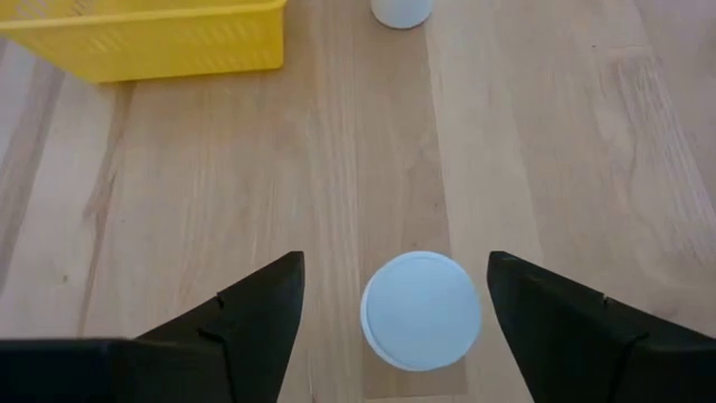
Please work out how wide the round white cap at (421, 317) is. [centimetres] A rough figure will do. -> Somewhere near 4 centimetres.
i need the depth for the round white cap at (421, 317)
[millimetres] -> The round white cap at (421, 317) sits about 112 millimetres away.
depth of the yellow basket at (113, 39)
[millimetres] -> It's 189 millimetres away.
